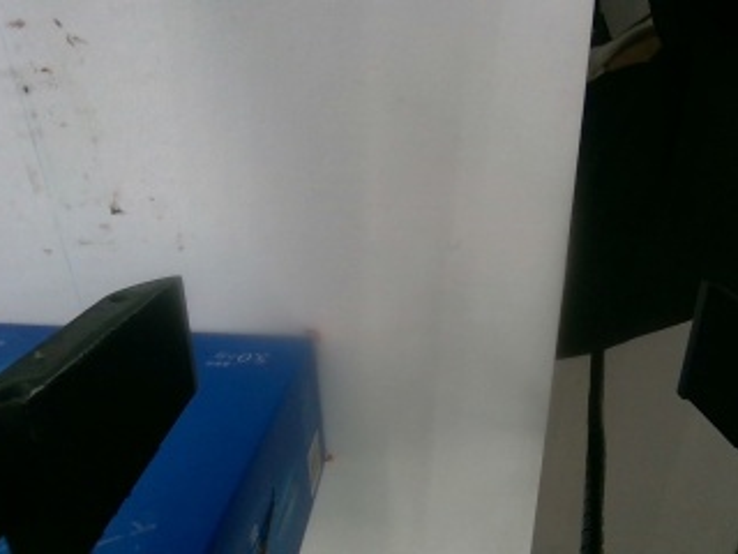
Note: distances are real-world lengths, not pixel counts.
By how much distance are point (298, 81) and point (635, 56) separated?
47.7cm

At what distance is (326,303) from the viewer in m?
0.30

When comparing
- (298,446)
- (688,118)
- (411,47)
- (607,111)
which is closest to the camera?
(411,47)

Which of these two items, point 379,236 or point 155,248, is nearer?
point 379,236

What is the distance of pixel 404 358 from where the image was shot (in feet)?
1.01

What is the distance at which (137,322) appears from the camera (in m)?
0.08

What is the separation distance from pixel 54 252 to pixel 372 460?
242mm

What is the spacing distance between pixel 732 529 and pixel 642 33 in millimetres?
1115

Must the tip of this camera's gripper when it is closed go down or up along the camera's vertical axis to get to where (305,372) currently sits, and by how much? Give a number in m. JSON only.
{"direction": "down", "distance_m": 0.048}

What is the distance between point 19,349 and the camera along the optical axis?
301 mm

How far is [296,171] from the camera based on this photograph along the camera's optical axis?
273 millimetres

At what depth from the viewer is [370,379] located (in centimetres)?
31.6

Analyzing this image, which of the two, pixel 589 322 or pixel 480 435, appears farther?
pixel 589 322

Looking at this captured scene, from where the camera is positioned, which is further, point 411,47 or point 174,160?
point 174,160

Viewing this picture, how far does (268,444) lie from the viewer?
230 mm

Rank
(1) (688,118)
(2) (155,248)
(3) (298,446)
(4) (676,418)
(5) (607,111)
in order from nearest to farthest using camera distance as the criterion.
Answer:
(3) (298,446) < (2) (155,248) < (1) (688,118) < (5) (607,111) < (4) (676,418)

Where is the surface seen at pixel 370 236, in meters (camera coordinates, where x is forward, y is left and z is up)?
(0.281, -0.001, 0.023)

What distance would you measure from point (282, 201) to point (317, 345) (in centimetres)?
9.1

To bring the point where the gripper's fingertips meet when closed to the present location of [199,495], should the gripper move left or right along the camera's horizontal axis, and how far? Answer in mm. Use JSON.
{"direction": "left", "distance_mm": 78}

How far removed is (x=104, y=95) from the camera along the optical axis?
0.27 m

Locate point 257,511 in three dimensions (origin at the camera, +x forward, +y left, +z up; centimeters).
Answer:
(21.6, 4.8, -10.1)

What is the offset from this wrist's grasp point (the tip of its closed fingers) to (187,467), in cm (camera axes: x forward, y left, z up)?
(9.4, 8.8, -7.1)

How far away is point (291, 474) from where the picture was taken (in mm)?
265

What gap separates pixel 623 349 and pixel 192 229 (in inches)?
36.03

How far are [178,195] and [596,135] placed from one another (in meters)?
0.28

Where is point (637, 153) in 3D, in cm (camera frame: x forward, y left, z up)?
(33.9, -18.6, 8.5)

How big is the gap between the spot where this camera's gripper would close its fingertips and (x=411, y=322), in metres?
0.19
